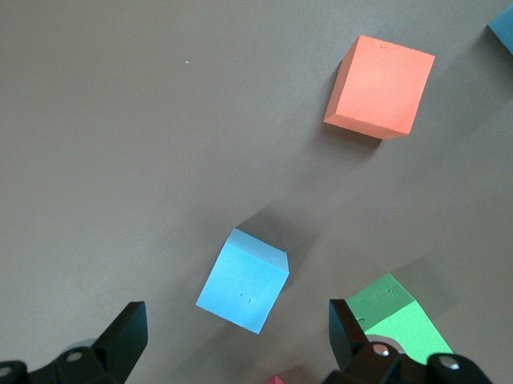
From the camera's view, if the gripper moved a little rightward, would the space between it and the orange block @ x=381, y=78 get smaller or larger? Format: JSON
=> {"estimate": "smaller"}
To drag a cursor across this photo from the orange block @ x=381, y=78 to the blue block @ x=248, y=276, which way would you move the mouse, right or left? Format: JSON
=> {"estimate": "left"}
